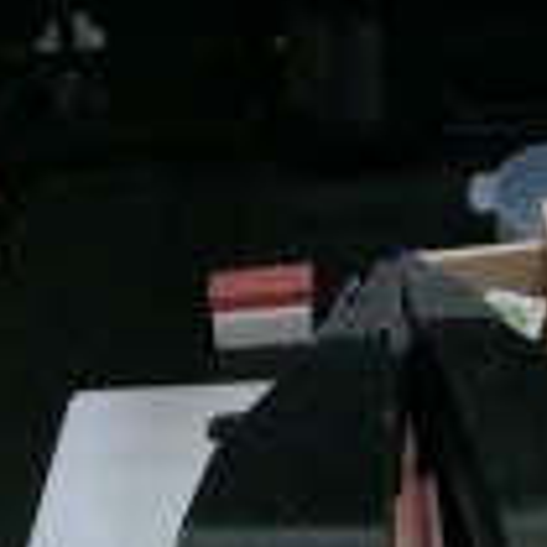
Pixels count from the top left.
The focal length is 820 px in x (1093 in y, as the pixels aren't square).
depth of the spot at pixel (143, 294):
634mm.
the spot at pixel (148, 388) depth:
564mm.
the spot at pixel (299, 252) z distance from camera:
654mm.
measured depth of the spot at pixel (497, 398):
92mm.
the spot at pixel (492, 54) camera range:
863mm.
